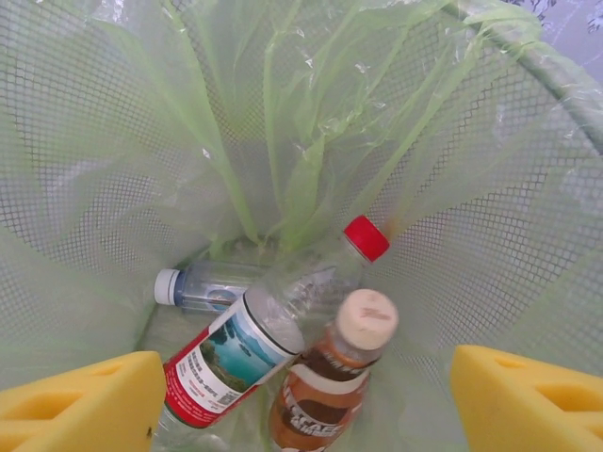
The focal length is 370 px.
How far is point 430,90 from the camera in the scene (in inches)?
6.60

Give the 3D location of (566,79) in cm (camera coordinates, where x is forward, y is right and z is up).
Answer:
(12.9, 9.4, 5.2)

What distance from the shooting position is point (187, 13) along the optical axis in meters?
0.167

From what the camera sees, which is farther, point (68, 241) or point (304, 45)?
point (68, 241)

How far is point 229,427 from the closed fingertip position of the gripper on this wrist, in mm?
237

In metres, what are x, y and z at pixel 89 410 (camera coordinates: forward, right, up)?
(0.064, -0.038, -0.032)

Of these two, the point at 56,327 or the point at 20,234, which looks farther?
the point at 56,327

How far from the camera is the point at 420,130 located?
18.4cm

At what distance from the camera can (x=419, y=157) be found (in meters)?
0.193

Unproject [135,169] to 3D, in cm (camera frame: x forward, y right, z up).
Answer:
(22.7, -10.4, 3.5)

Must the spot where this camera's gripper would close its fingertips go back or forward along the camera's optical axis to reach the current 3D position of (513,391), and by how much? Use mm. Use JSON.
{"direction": "back", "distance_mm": 27}

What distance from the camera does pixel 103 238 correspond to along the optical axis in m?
0.243

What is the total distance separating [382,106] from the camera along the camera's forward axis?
19.2cm

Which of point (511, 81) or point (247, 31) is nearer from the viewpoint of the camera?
point (511, 81)

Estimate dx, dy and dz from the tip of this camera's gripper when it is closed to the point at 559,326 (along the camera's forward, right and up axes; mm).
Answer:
(30, 86, 1)

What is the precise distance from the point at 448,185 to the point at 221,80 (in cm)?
13.2

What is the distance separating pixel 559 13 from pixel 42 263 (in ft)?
1.075

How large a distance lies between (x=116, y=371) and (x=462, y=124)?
159 mm

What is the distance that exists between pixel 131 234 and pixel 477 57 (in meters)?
0.242

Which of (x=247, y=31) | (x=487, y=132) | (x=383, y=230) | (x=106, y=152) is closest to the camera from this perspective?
(x=487, y=132)

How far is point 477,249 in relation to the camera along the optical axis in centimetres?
16.7

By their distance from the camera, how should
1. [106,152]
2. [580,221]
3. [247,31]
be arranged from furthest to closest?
[106,152] > [247,31] > [580,221]

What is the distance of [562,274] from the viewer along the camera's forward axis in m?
0.126

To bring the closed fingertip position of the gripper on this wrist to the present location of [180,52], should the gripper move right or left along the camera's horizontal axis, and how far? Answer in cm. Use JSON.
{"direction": "left", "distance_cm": 6.2}

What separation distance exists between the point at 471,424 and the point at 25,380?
20.7 cm

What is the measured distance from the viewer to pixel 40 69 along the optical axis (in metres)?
0.156

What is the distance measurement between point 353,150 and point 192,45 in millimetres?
107
